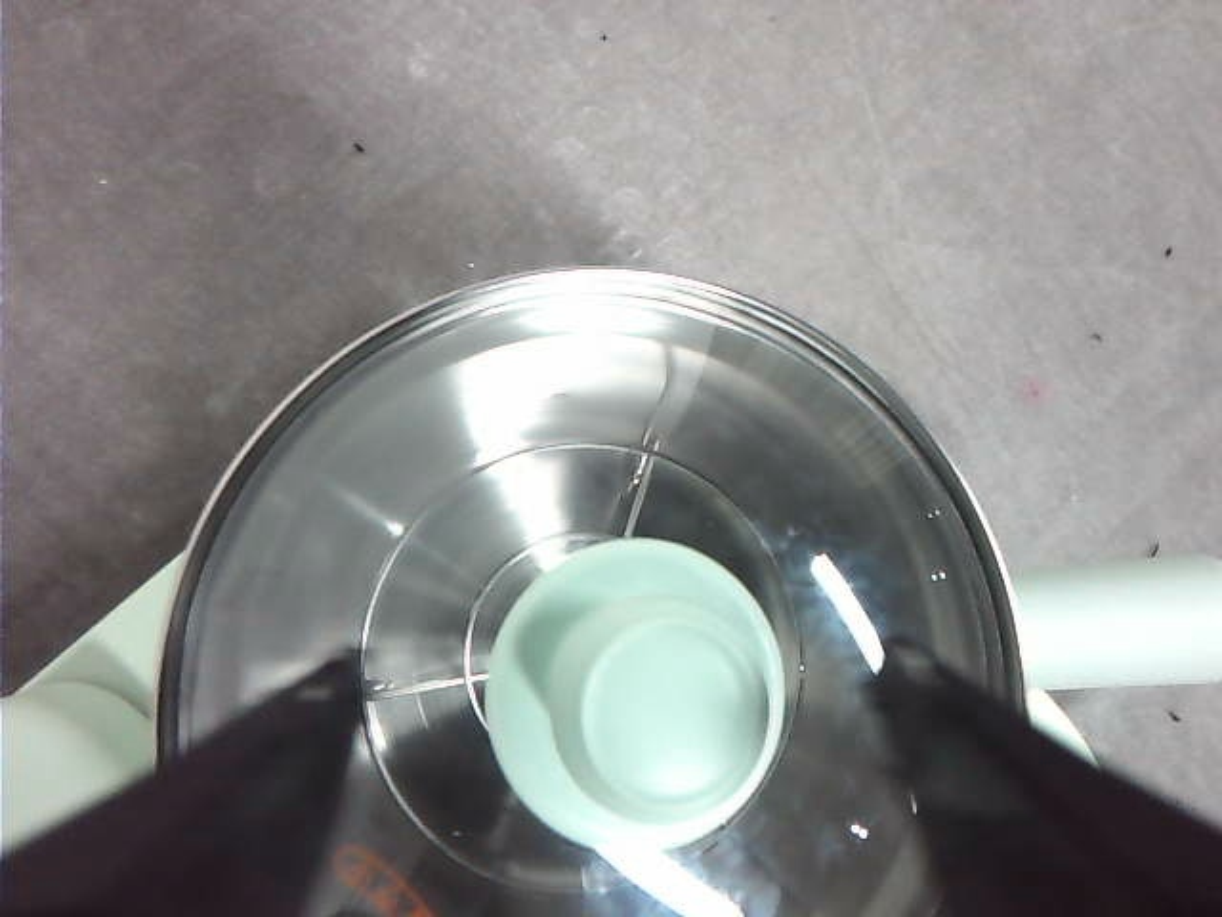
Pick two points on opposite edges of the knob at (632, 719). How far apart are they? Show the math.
Actual size ~ 4.7 cm
Opposite edges: (632, 539), (632, 847)
Size in pixels = 847 - 539 = 308 px
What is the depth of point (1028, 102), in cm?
35.9
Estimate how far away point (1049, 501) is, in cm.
33.5
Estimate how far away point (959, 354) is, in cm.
33.8
